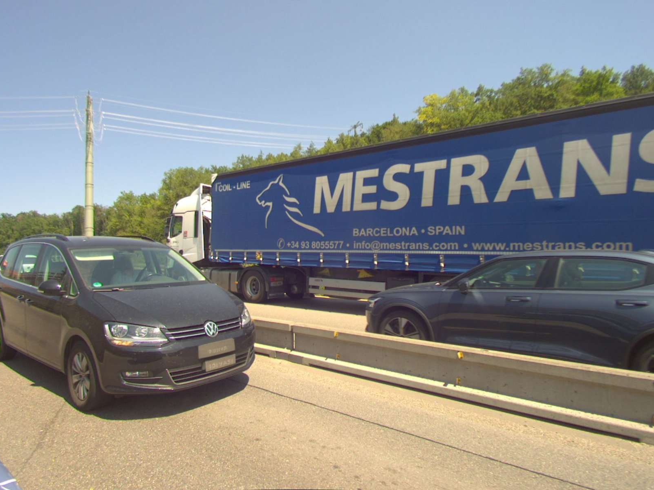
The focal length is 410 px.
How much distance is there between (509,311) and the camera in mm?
4626

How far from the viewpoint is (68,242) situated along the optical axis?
5.27 m

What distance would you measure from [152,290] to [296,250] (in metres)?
6.46

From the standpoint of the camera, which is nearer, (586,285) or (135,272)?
(586,285)

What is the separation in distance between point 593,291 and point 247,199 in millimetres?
9653

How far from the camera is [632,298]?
161 inches

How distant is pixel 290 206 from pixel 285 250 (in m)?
1.19

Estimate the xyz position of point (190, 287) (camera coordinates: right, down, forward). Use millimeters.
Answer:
(-1741, 520, 5058)

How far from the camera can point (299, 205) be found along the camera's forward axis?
35.9ft

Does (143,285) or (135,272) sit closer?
(143,285)

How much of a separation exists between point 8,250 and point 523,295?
6997 millimetres

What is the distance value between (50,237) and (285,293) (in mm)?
6573

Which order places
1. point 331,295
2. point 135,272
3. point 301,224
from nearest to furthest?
point 135,272 → point 301,224 → point 331,295

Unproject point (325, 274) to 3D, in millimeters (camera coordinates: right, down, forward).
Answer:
(-54, 825, 11682)

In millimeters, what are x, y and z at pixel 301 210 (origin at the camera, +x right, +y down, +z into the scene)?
(-708, -904, 10863)

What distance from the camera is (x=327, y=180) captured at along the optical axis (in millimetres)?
10374

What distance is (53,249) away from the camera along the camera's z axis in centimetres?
490

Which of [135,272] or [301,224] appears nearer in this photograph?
[135,272]

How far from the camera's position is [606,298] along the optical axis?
4.27 metres

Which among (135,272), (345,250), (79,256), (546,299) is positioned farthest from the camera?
(345,250)

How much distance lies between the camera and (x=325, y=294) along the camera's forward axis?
11.5 m

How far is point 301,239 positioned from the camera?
10827mm

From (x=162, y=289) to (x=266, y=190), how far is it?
719cm
